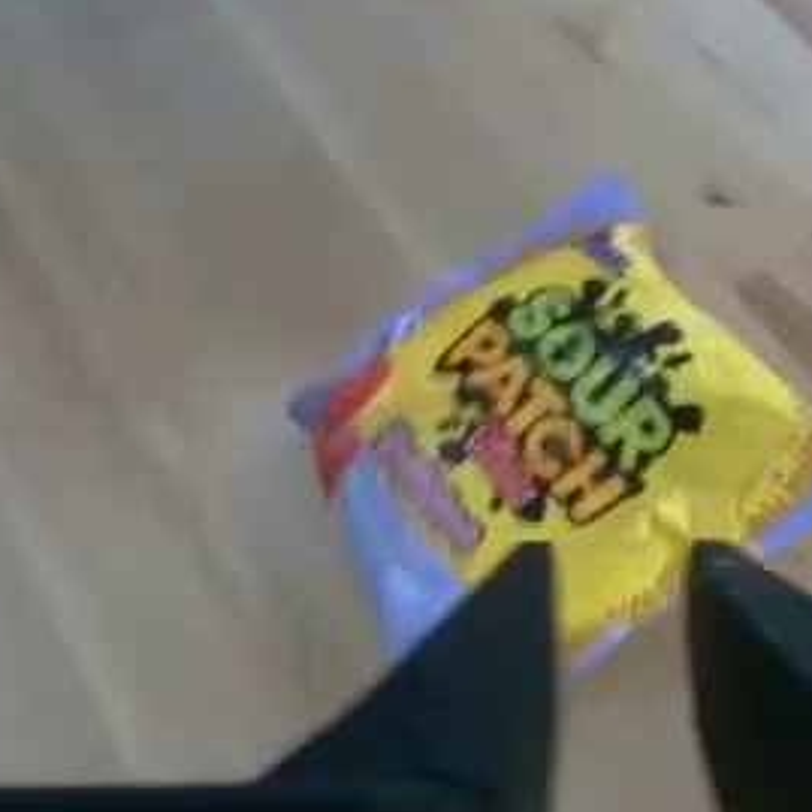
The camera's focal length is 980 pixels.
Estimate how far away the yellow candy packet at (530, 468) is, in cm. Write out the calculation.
True size ≈ 6.9 cm
Edges: (365, 578), (733, 335)
Size in the image = √((733 − 365)² + (578 − 335)²) = 441 px
Depth = focal length × true size ÷ size in the image = 980 × 6.9 ÷ 441 = 15.3 cm
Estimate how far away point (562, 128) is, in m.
0.195
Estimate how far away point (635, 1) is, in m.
0.202
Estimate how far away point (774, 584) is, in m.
0.093
